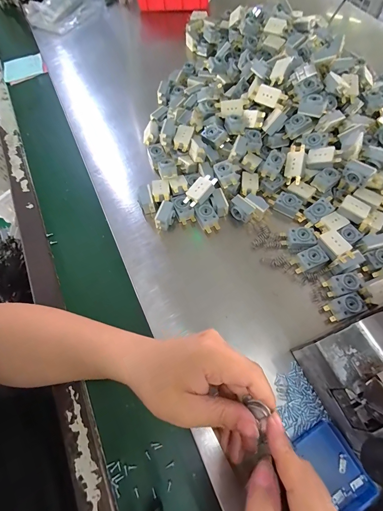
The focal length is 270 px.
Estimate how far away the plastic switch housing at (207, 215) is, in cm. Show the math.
Edges: (204, 202), (217, 230)
Physical size ≈ 4.7 cm
Size in pixels = √((217 − 204)² + (230 − 202)²) = 31 px
Distance from the camera = focal length × physical size / size in pixels = 270 × 4.7 / 31 = 40.9 cm
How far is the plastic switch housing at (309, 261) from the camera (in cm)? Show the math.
Edges: (295, 270), (326, 254)
Physical size ≈ 5.0 cm
Size in pixels = √((326 − 295)² + (270 − 254)²) = 35 px
Distance from the camera = focal length × physical size / size in pixels = 270 × 5.0 / 35 = 38.6 cm
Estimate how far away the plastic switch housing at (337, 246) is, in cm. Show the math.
Edges: (326, 232), (343, 255)
Physical size ≈ 4.0 cm
Size in pixels = √((343 − 326)² + (255 − 232)²) = 29 px
Distance from the camera = focal length × physical size / size in pixels = 270 × 4.0 / 29 = 37.2 cm
